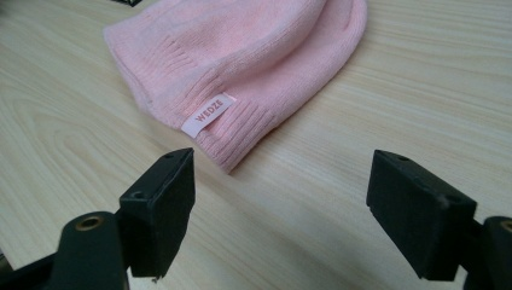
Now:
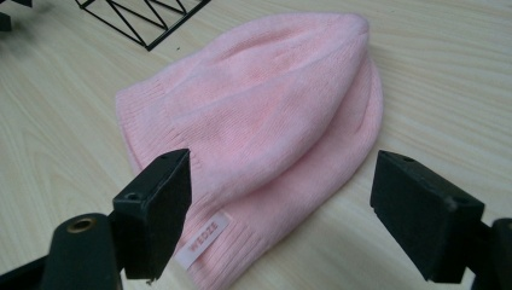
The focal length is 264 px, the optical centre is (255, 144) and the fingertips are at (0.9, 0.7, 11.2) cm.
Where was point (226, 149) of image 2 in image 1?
[223, 52]
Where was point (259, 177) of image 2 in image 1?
[260, 52]
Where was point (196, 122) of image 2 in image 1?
[191, 28]
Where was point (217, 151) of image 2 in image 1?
[213, 56]
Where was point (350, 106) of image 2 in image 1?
[336, 7]
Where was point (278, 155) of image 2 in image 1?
[276, 33]
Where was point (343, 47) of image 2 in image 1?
out of view
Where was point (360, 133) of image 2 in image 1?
[349, 28]
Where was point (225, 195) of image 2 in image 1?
[228, 70]
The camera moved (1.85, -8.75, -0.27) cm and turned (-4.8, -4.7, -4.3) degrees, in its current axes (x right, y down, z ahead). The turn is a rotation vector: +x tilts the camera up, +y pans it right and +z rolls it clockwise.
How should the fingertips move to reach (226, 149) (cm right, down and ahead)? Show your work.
Match in image 1: (223, 52)
Lens distortion: small
Corrected for the turn = (223, 52) rotated by (4.8, 4.7, 4.3) degrees = (252, 26)
Shift in y = 26 - 149 = -123 px
Pixels from centre = 26 - 144 = -118 px
Depth = (focal length · move down - pixels from centre · move ahead) / shift = (264 · (-8.75) - (-118) · (-0.27)) / (-123) = (-2310 - 31.86) / (-123) = -2341.86 / (-123) = 19.0 cm
Right of the camera = (x - centre x) · depth / focal length = (226 - 255) · 19.0 / 264 = -2.1 cm
Down from the camera = (y - centre y) · depth / focal length = (149 - 144) · 19.0 / 264 = 0.4 cm
From the fingertips = (right, down, depth) - fingertips = (-2.1, 0.4, 19.0) - (0.9, 0.7, 11.2) = (-3.0, -0.3, 7.8) cm
Between the fingers? no
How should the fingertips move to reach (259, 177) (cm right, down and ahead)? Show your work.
Match in image 1: (260, 52)
Lens distortion: small
Corrected for the turn = (260, 52) rotated by (4.8, 4.7, 4.3) degrees = (290, 27)
Shift in y = 27 - 177 = -150 px
Pixels from centre = 27 - 144 = -117 px
Depth = (focal length · move down - pixels from centre · move ahead) / shift = (264 · (-8.75) - (-117) · (-0.27)) / (-150) = (-2310 - 31.59) / (-150) = -2341.59 / (-150) = 15.6 cm
Right of the camera = (x - centre x) · depth / focal length = (259 - 255) · 15.6 / 264 = 0.2 cm
Down from the camera = (y - centre y) · depth / focal length = (177 - 144) · 15.6 / 264 = 1.9 cm
From the fingertips = (right, down, depth) - fingertips = (0.2, 1.9, 15.6) - (0.9, 0.7, 11.2) = (-0.7, 1.2, 4.4) cm
Between the fingers? no
